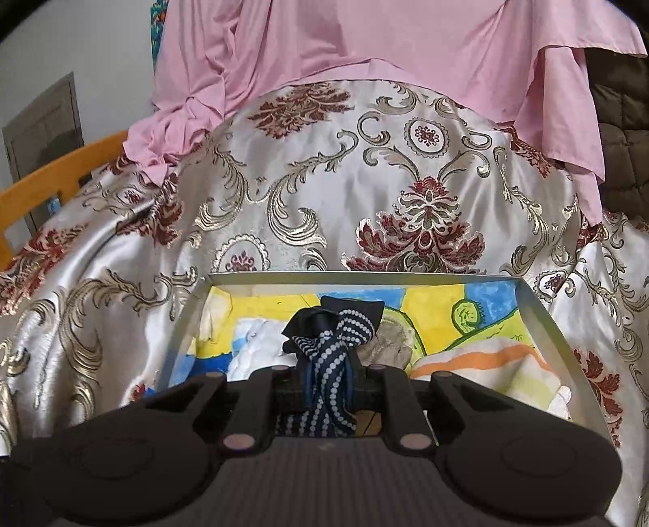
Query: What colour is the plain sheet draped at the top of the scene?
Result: The plain sheet at the top is pink.
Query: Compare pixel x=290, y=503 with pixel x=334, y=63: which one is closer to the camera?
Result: Pixel x=290, y=503
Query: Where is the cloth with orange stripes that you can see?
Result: In the shallow tray
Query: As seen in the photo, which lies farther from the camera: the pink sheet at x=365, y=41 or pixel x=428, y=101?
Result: The pink sheet at x=365, y=41
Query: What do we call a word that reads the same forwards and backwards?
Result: A word that reads the same in both directions is called a palindrome.
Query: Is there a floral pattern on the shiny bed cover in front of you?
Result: Yes, the shiny cover has a floral pattern on it.
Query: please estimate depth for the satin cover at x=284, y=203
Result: 12.9 inches
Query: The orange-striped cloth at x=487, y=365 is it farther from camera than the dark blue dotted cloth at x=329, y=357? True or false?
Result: True
